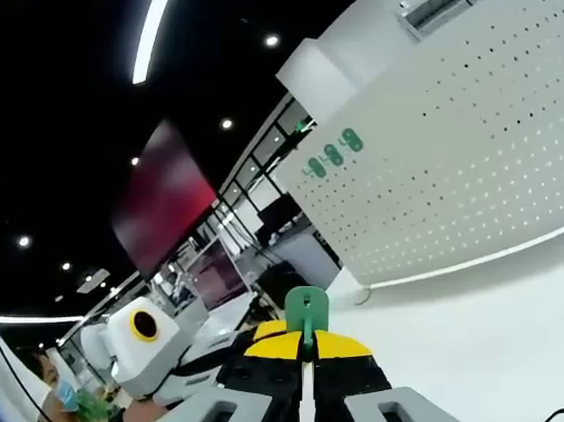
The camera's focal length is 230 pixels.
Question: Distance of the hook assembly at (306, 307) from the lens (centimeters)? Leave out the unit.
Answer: 12.5

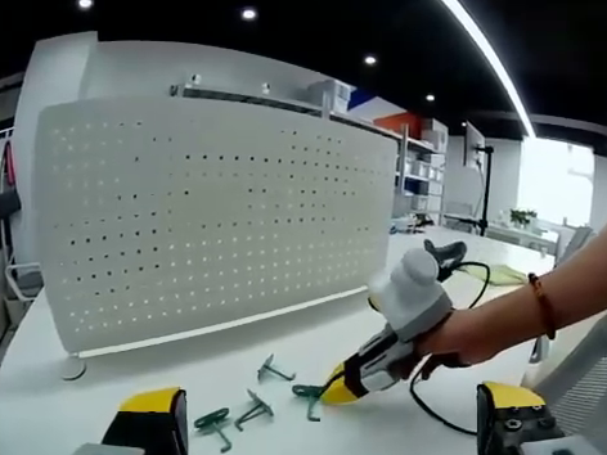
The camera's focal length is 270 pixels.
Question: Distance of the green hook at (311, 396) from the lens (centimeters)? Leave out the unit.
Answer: 28.0

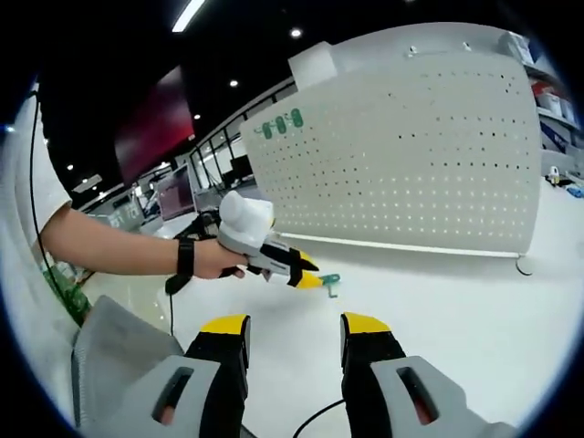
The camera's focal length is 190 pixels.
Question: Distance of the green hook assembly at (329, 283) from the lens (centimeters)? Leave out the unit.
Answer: 34.6

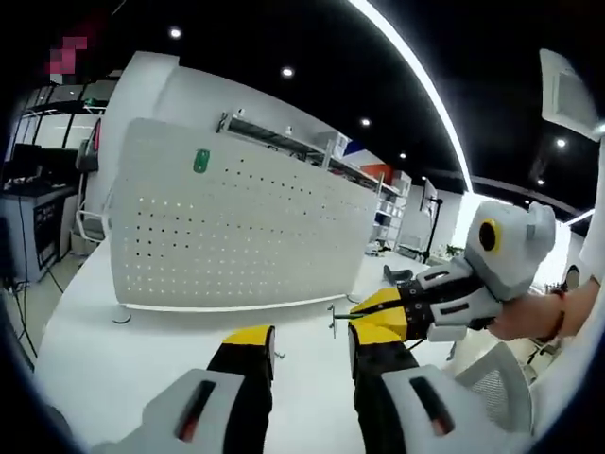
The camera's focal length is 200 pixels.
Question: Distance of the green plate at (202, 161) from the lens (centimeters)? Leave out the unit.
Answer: 31.2

